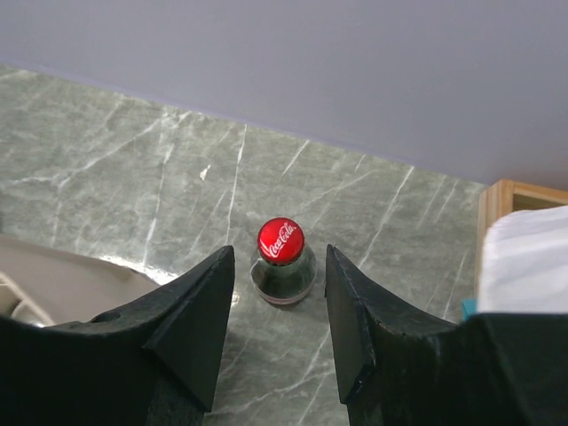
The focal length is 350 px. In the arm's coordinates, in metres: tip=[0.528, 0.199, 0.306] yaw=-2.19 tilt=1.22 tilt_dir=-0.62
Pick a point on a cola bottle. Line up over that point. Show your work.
Cola bottle: at (282, 262)
Going straight down, the gripper lands at: (284, 289)
Offset right in the picture ≈ 0.000 m
Offset up in the picture ≈ 0.006 m
Picture right, in the arm's axes = (cos(yaw), sin(yaw)) = (cos(-2.19), sin(-2.19)) = (-0.580, -0.814)
Picture up, in the arm's axes = (-sin(yaw), cos(yaw)) = (0.814, -0.580)
Move = offset right * picture right + offset up * picture up = 0.000 * (-0.580, -0.814) + 0.006 * (0.814, -0.580) = (0.005, -0.003) m
New position = tip + move = (0.528, 0.199) + (0.005, -0.003) = (0.533, 0.196) m
Distance to move = sqrt(0.005^2 + (-0.003)^2) = 0.006 m
Lined up to begin with (within 0.02 m)? 0.006 < 0.02, so yes
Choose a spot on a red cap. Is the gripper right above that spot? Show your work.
Red cap: at (280, 235)
Going straight down, the gripper lands at: (284, 289)
Offset right in the picture ≈ -0.001 m
Offset up in the picture ≈ 0.022 m
Picture right, in the arm's axes = (cos(yaw), sin(yaw)) = (cos(-2.19), sin(-2.19)) = (-0.580, -0.814)
Picture up, in the arm's axes = (-sin(yaw), cos(yaw)) = (0.814, -0.580)
Move = offset right * picture right + offset up * picture up = -0.001 * (-0.580, -0.814) + 0.022 * (0.814, -0.580) = (0.018, -0.012) m
New position = tip + move = (0.528, 0.199) + (0.018, -0.012) = (0.546, 0.187) m
Distance to move = sqrt(0.018^2 + (-0.012)^2) = 0.022 m
Lined up (within 0.02 m)? 0.022 >= 0.02, so no
